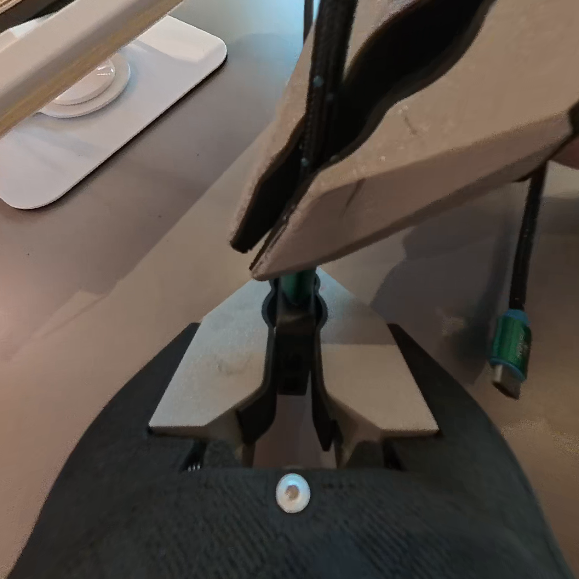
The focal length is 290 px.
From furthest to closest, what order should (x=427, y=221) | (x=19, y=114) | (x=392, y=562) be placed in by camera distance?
(x=427, y=221)
(x=19, y=114)
(x=392, y=562)

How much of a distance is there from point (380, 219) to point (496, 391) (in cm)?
13.7

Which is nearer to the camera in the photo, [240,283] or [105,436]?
[105,436]

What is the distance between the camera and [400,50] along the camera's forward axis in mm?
67

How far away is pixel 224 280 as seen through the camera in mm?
181

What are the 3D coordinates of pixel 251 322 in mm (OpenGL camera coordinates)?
(-12, -11, -95)

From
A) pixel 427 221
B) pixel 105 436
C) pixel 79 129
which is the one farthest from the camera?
pixel 79 129

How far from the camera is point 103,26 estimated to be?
139 mm

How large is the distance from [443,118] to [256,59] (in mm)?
275

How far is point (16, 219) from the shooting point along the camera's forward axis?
21.5 centimetres

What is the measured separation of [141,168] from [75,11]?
0.322ft

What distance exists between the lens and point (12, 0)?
0.421ft

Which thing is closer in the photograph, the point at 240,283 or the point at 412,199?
the point at 412,199

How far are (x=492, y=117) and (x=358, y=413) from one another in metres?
0.064

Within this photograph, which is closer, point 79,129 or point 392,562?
point 392,562

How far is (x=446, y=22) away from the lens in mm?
66

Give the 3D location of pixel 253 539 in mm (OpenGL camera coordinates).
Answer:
(-6, -39, -44)

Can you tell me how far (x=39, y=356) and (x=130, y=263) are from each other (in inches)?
2.91

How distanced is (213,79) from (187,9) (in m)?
0.116

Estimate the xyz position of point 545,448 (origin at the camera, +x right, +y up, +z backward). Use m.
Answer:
(0.122, -0.075, -0.131)

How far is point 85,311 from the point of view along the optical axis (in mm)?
181

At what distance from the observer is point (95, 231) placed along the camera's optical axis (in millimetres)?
204

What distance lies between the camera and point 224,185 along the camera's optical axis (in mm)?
209
